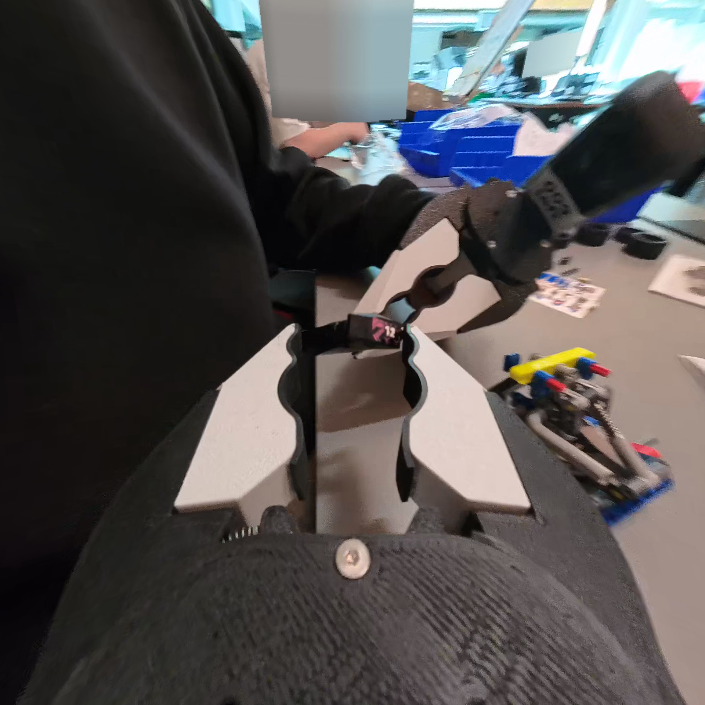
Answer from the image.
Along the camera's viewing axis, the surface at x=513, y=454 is 7.2 cm out.
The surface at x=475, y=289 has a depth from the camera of 19.0 cm.
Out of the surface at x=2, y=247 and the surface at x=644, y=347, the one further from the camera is the surface at x=644, y=347.
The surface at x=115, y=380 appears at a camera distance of 13.6 cm.
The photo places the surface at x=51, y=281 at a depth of 12.1 cm.
